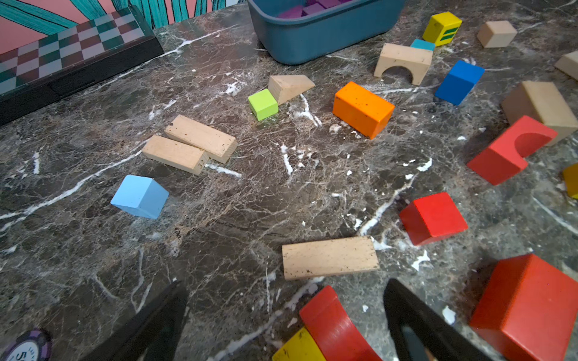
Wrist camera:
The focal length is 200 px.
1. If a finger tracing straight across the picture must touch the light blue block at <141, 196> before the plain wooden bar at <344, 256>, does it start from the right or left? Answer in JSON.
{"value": "left"}
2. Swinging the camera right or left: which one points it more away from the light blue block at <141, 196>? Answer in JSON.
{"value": "right"}
